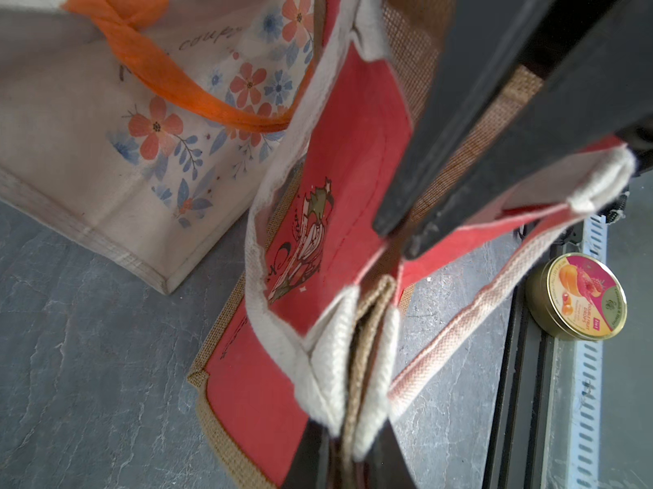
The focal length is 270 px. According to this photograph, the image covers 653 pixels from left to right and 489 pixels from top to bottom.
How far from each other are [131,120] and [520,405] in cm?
44.8

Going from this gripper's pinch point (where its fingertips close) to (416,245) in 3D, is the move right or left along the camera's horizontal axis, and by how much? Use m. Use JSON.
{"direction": "right", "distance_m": 0.018}

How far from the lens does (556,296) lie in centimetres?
30.0

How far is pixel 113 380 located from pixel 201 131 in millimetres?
230

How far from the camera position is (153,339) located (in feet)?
0.931

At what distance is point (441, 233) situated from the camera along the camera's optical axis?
7.3 cm

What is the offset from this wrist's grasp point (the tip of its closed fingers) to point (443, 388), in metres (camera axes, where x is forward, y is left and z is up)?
(0.203, -0.125, -0.101)

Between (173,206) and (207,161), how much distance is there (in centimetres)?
5.0

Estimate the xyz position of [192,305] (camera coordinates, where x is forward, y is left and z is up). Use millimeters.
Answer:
(297, 137, -60)

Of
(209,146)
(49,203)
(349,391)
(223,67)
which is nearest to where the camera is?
(349,391)

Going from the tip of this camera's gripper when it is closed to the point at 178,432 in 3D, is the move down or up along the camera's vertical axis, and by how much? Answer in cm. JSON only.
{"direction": "down", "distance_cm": 11.2}

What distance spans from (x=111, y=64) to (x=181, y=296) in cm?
20.2

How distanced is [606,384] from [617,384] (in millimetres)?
18

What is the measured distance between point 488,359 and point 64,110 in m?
0.415

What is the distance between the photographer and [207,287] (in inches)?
11.94

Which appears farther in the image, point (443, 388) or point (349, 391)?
point (443, 388)

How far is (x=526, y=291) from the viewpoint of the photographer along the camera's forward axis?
336mm

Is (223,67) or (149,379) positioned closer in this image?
(223,67)

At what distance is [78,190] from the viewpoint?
17.7cm

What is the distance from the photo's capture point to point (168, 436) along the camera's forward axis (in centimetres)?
26.2

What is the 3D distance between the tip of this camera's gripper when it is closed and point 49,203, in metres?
0.190

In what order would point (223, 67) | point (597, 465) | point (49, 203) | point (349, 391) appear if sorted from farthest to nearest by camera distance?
point (597, 465)
point (223, 67)
point (49, 203)
point (349, 391)

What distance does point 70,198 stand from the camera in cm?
17.5

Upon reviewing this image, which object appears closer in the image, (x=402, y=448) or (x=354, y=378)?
(x=354, y=378)

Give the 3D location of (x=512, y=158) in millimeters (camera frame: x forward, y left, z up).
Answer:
(58, -41, 18)

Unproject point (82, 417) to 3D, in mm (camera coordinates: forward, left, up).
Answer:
(260, 215, -145)

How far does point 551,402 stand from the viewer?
0.988 feet
